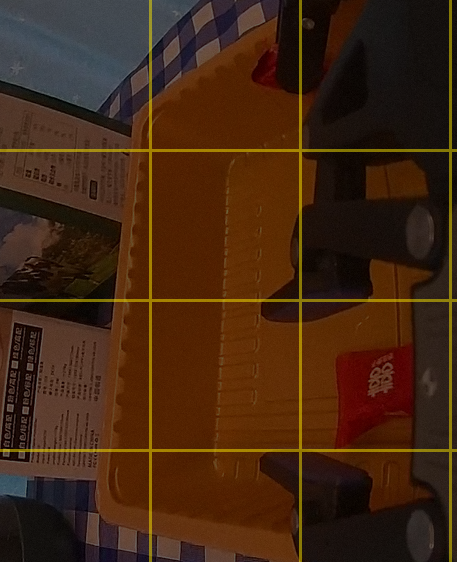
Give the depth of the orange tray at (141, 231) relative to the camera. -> Close to 0.315 m.
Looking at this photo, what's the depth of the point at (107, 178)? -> I'd say 0.400 m.
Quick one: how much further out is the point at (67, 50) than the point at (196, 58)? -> 0.310 m more distance.
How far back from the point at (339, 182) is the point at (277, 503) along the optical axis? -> 0.118 m farther.
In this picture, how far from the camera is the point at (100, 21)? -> Its depth is about 0.792 m.
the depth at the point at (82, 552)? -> It's roughly 0.387 m from the lens.
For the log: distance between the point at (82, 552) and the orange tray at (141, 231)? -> Straight line: 0.280 m.
